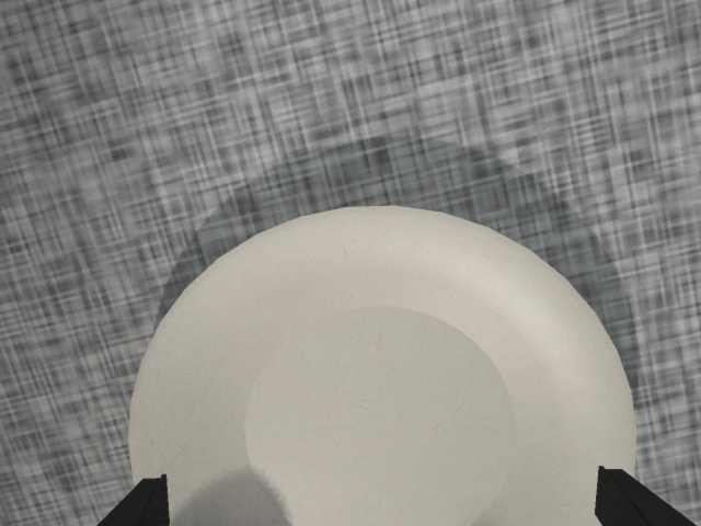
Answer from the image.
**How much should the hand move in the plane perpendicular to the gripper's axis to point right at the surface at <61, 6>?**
left 0.109 m, then up 0.113 m

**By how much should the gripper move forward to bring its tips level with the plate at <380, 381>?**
about 0.134 m

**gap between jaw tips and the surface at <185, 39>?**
about 0.187 m

